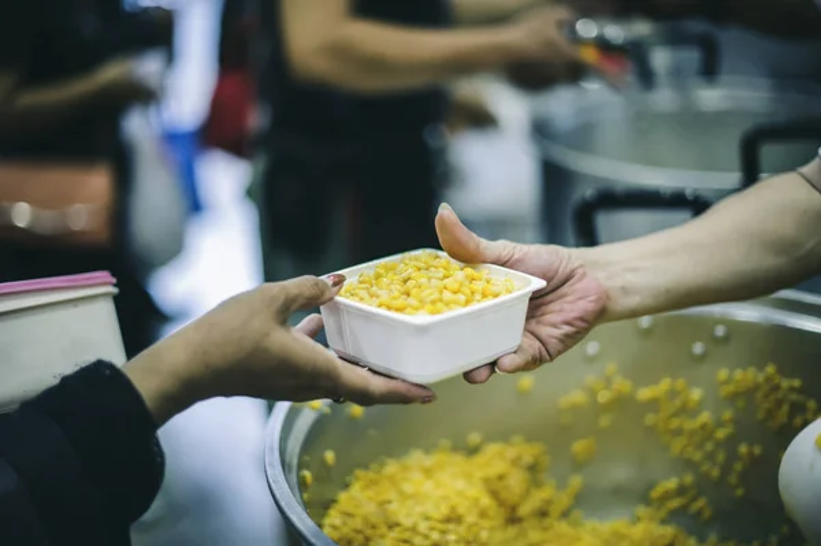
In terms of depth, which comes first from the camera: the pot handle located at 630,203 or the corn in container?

The corn in container

